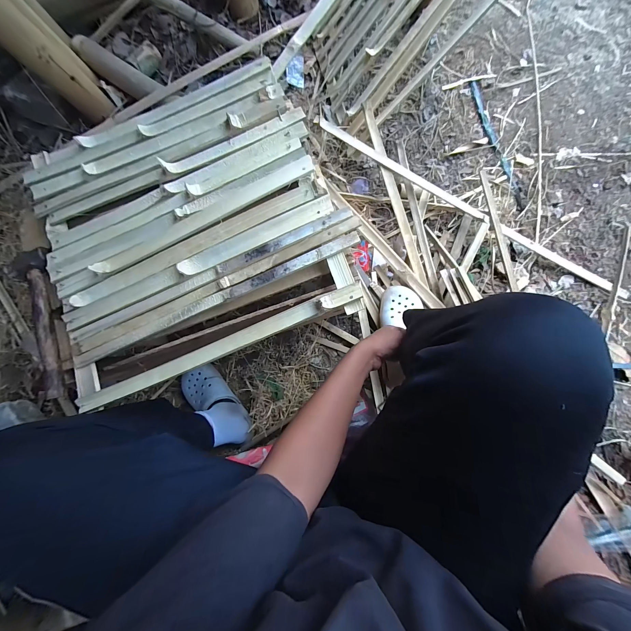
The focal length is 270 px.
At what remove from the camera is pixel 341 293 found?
0.409m

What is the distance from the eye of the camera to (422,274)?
2.445 feet

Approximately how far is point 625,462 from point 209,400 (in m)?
1.095

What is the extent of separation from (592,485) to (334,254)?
0.905m

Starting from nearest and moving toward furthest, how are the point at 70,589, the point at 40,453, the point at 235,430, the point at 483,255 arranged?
the point at 70,589 < the point at 40,453 < the point at 235,430 < the point at 483,255

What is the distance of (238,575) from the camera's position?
229 mm

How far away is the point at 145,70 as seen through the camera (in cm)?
84.4

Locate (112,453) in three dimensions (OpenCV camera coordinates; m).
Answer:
(-0.312, 0.213, 0.416)

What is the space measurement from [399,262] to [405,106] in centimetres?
50.9

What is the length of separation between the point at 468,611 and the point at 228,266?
0.468 metres

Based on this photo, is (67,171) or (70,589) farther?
(67,171)

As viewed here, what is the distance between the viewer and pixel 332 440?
387 millimetres

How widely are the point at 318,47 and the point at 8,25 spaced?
0.761 meters

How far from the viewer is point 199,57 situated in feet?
2.776

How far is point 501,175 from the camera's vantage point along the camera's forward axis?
2.593 feet

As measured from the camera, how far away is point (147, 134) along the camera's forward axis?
49.0cm

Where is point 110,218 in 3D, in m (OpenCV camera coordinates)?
(-0.363, -0.173, 0.478)

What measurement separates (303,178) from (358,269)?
0.392m

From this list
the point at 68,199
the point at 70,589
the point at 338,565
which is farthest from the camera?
the point at 68,199

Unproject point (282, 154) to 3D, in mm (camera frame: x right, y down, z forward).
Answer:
(-56, -272, 456)

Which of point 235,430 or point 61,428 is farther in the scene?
point 235,430

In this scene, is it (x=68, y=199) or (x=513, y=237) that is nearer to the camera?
(x=68, y=199)

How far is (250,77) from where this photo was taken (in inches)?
18.74
